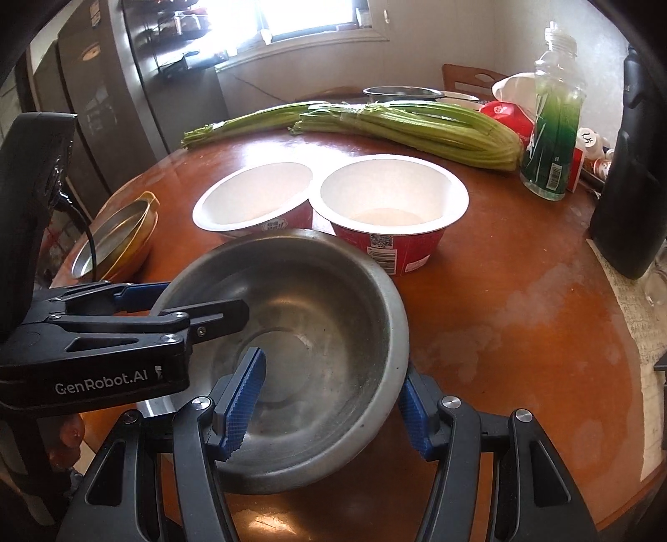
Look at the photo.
Query: How far does point 227,123 lie from the point of view of this shot? Answer in cm. Digits only.
Result: 50.0
Query: Point 299,141 to point 392,209, how far? Answer in cm. Digits only.
Result: 28.7
Query: how far away is point 360,73 from point 243,82
Answer in cm. Digits only.
Result: 63.5
Query: Is point 368,93 or point 392,209 the nearer one?
Result: point 392,209
Query: Need the closer of point 299,141 and point 360,73 to the camera.
Result: point 299,141
Query: How far away does point 303,101 sit from the point where this was shot? Answer in cm. Digits only.
Result: 108.7
